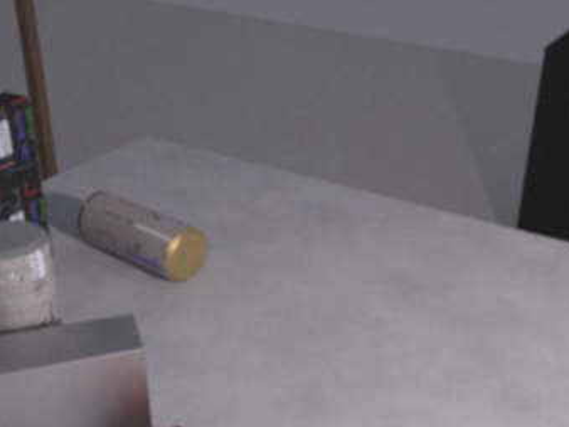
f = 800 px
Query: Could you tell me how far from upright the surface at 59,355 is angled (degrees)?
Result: 88
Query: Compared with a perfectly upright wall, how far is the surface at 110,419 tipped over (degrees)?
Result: 0
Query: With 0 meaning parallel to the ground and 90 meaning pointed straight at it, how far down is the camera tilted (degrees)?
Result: 25
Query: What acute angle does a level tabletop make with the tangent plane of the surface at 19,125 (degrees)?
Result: 90
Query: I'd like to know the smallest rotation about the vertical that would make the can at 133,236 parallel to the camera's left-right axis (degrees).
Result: 41
